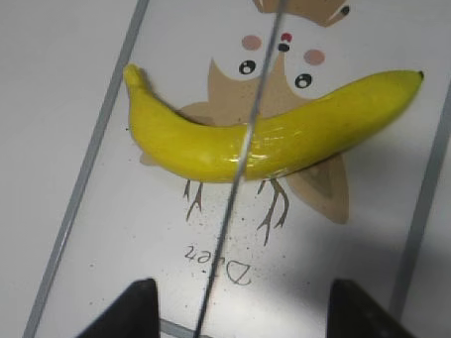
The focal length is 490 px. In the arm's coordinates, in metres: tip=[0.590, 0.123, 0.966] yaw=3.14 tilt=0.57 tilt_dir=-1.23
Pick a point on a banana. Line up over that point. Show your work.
Banana: at (293, 140)
Going straight down, the gripper lands at: (301, 291)
Gap right in the picture ≈ 0.000 m
Gap up in the picture ≈ 0.086 m
Picture right, in the arm's axes = (cos(yaw), sin(yaw)) = (cos(3.14), sin(3.14)) = (-1.000, 0.002)
Picture up, in the arm's axes = (-sin(yaw), cos(yaw)) = (-0.002, -1.000)
Move = gap right × picture right + gap up × picture up = 0.000 × (-1.000, 0.002) + 0.086 × (-0.002, -1.000) = (0.000, -0.086) m
Goal = tip + move = (0.590, 0.123) + (0.000, -0.086) = (0.590, 0.037) m
Distance to move = √(0.000² + (-0.086)²) = 0.086 m
Lined up to begin with (within 0.02 m)? 0.086 ≥ 0.02, so no
